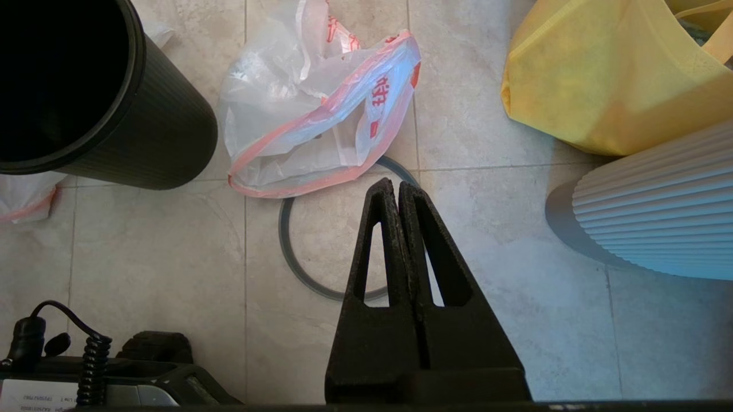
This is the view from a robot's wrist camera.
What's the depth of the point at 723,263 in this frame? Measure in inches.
approx. 14.7 inches

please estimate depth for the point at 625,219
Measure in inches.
approx. 17.2 inches

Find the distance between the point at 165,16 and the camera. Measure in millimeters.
approx. 684 millimeters

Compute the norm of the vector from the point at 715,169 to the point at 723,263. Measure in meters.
approx. 0.136 meters

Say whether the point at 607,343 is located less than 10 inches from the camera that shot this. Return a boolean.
false

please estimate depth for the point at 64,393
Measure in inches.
approx. 14.4 inches

